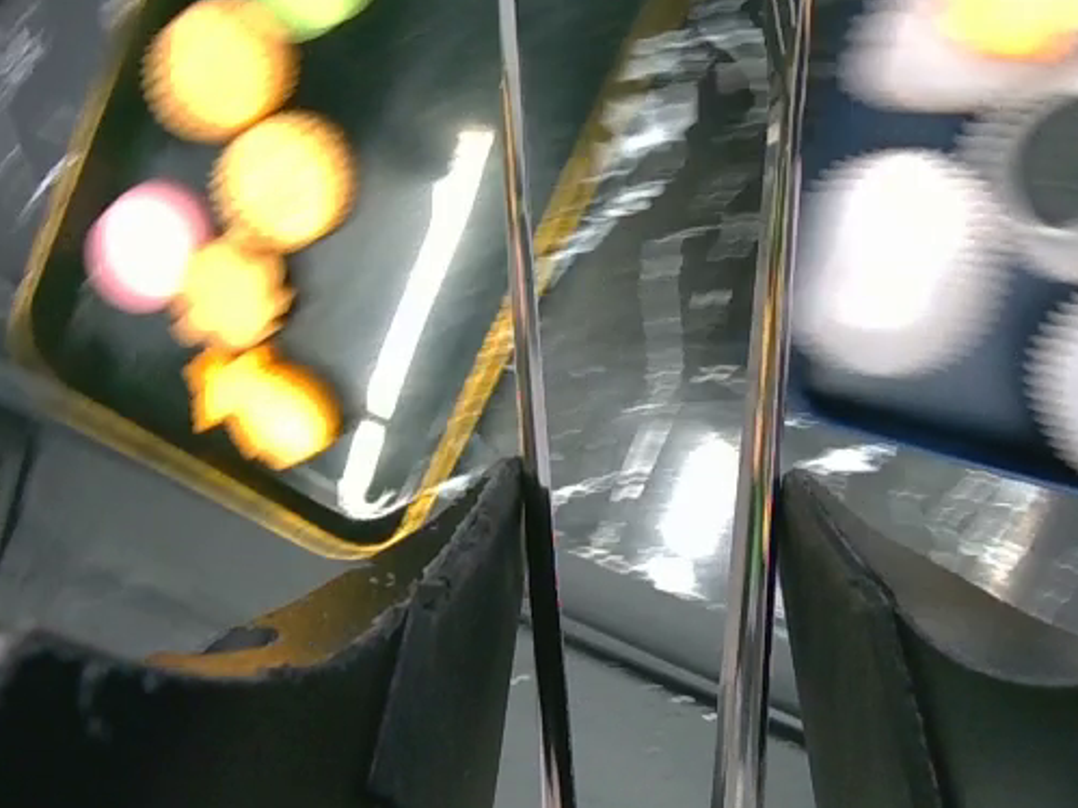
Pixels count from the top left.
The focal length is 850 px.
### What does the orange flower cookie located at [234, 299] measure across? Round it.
0.04 meters

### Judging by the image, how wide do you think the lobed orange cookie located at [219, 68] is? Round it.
0.05 meters

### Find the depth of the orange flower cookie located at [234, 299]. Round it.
0.33 meters

